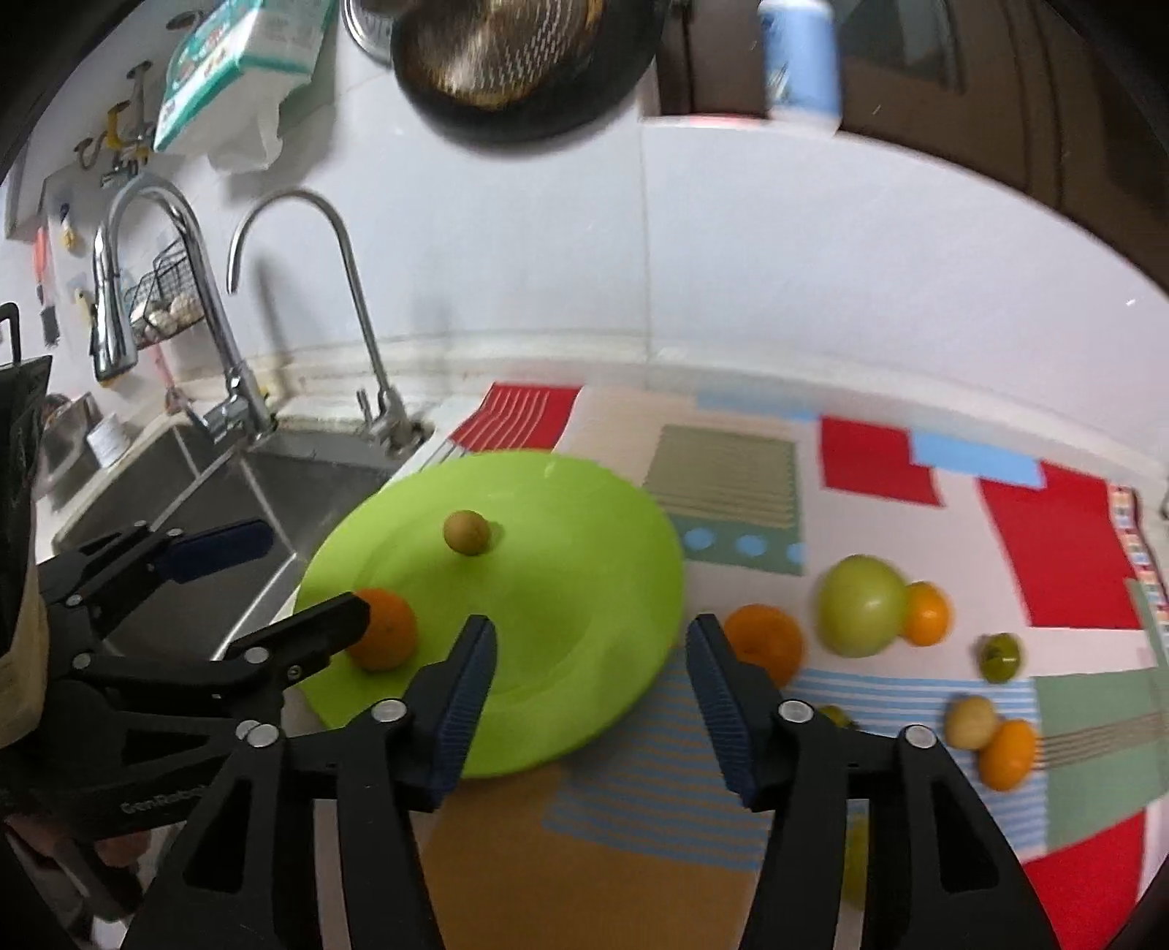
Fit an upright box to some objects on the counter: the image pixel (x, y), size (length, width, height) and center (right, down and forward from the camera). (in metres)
green round fruit: [863, 603], [0.041, 0.036, 0.047], [0.129, 0.067, 0.178] m

